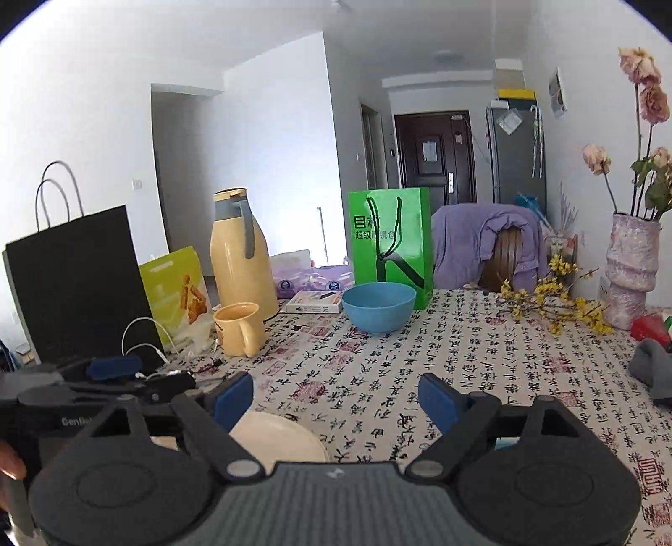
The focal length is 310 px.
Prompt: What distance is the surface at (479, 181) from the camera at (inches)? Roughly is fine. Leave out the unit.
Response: 157

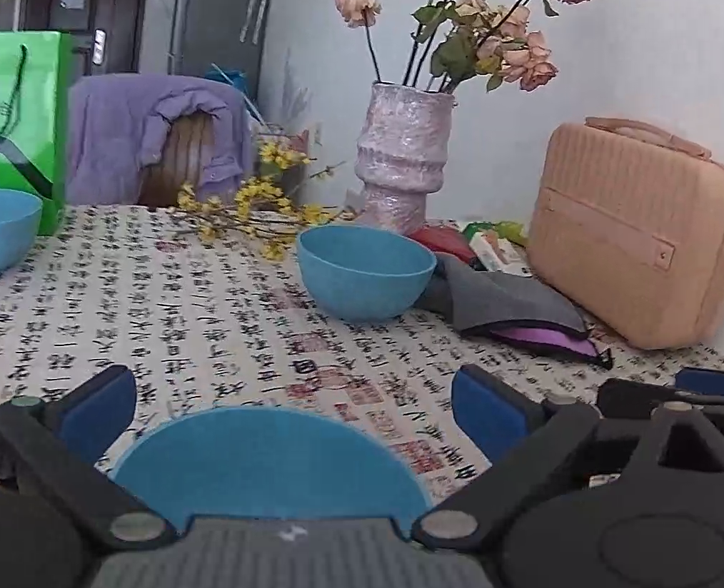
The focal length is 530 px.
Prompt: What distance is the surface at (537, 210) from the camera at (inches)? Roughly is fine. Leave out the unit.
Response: 29

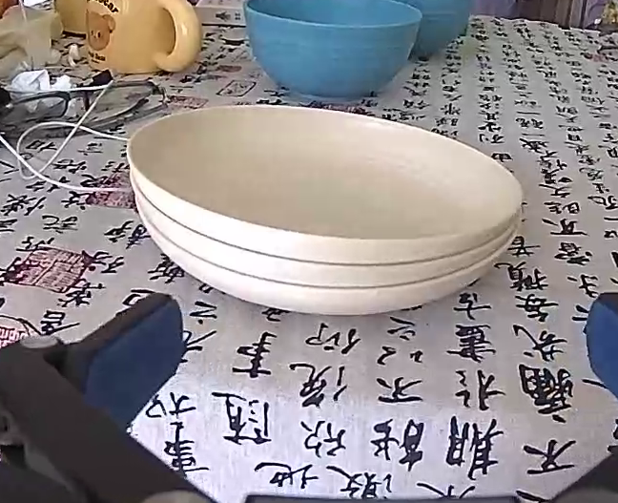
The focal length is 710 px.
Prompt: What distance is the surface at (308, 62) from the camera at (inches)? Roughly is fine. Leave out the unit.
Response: 20

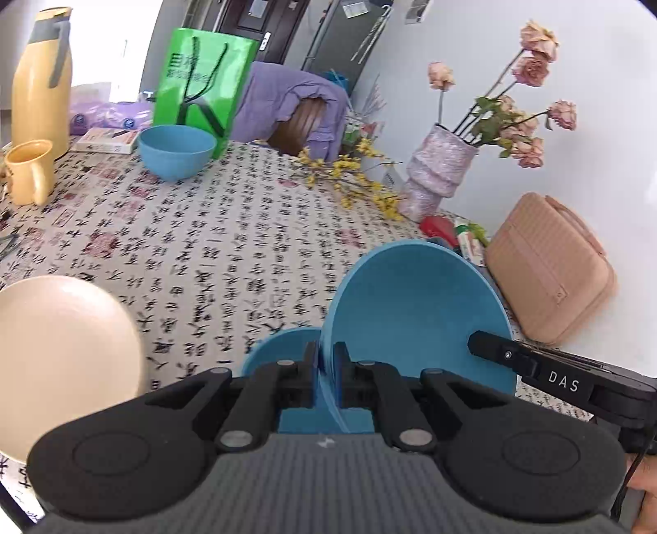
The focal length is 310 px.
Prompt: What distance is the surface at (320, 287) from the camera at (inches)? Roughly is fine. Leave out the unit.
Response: 16

